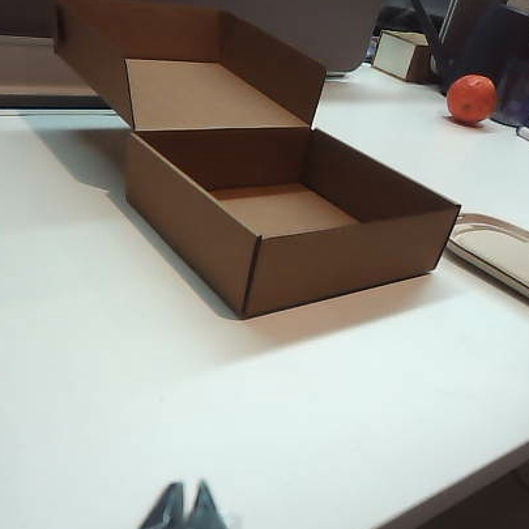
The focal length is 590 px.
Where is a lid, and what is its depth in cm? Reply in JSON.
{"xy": [175, 67], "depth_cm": 66.5}
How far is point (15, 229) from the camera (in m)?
0.44
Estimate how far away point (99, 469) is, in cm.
27.9
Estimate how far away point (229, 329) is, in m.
0.39
